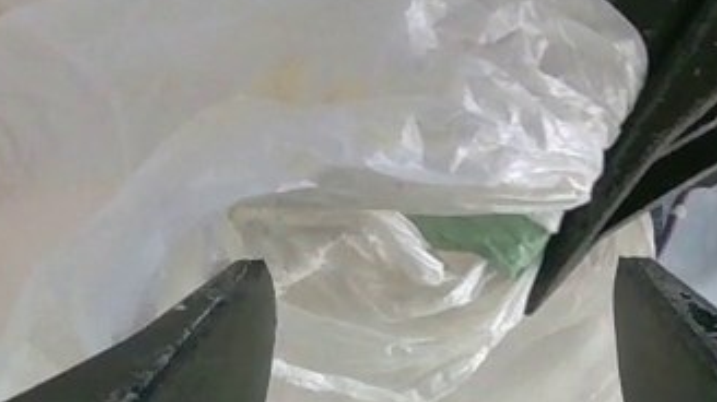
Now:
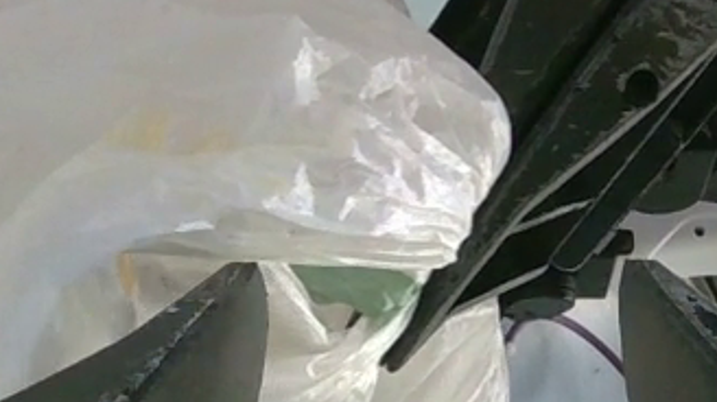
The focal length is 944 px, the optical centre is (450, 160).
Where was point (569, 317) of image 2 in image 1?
out of view
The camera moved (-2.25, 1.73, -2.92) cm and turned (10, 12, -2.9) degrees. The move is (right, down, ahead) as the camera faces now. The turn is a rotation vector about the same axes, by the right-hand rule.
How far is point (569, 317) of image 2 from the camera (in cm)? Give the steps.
Same point in image 1: out of view, so can't triangulate
Depth by eye ≈ 72.7 cm
